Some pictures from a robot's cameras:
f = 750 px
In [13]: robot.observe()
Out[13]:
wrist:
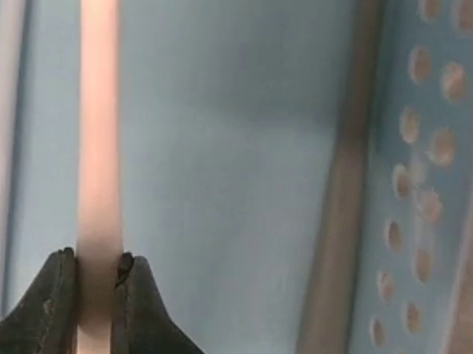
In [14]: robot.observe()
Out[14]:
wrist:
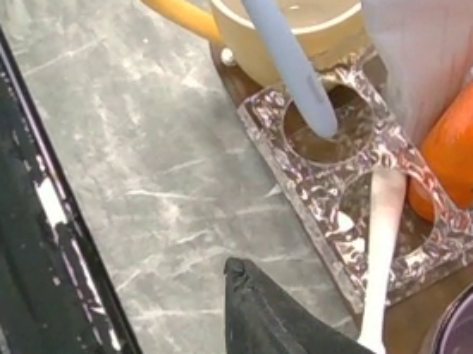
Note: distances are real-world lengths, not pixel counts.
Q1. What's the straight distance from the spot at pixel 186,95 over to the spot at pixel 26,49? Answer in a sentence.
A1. The distance separating the spot at pixel 186,95 and the spot at pixel 26,49 is roughly 11.4 centimeters.

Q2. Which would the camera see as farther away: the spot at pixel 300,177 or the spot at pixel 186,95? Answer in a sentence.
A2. Between the spot at pixel 186,95 and the spot at pixel 300,177, the one that lies farther from the camera is the spot at pixel 186,95.

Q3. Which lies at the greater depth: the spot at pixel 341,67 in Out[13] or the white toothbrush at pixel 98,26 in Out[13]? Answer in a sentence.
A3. From the camera's viewpoint, the farther of the spot at pixel 341,67 in Out[13] and the white toothbrush at pixel 98,26 in Out[13] is the spot at pixel 341,67 in Out[13].

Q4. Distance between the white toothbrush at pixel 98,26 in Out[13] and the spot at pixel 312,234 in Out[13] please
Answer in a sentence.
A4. Between the white toothbrush at pixel 98,26 in Out[13] and the spot at pixel 312,234 in Out[13], the distance is 11.3 centimeters.

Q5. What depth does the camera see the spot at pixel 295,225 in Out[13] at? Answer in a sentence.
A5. In camera coordinates, the spot at pixel 295,225 in Out[13] has a depth of 21.4 centimeters.

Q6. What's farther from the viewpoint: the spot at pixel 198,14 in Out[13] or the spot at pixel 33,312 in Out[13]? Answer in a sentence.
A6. Looking at the spot at pixel 198,14 in Out[13] and the spot at pixel 33,312 in Out[13], the one further back is the spot at pixel 198,14 in Out[13].

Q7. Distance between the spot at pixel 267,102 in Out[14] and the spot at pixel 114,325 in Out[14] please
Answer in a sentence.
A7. A string stretched from the spot at pixel 267,102 in Out[14] to the spot at pixel 114,325 in Out[14] would measure 16.8 centimeters.

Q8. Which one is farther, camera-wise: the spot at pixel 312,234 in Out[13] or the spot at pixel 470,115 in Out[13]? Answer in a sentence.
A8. Between the spot at pixel 312,234 in Out[13] and the spot at pixel 470,115 in Out[13], the greater distance from the camera belongs to the spot at pixel 312,234 in Out[13].

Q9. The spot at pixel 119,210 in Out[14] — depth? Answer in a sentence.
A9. The spot at pixel 119,210 in Out[14] sits 43.6 centimeters from the camera.

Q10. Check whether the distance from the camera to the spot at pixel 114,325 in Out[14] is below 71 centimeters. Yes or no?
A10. Yes.

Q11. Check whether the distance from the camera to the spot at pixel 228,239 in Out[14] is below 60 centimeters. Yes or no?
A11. Yes.

